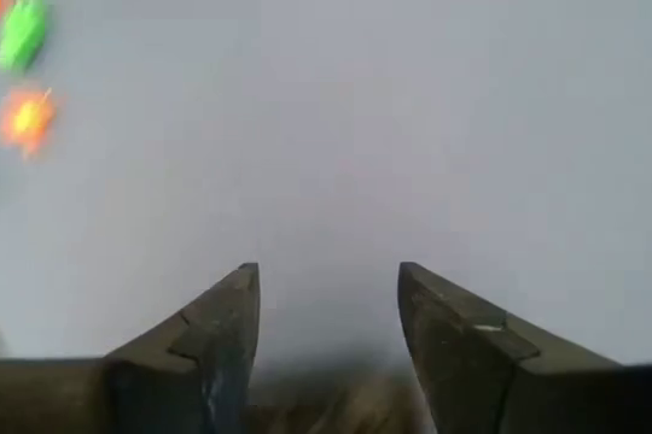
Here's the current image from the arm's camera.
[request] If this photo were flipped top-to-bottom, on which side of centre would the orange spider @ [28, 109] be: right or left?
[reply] left
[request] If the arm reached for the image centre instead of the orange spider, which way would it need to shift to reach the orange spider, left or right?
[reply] left
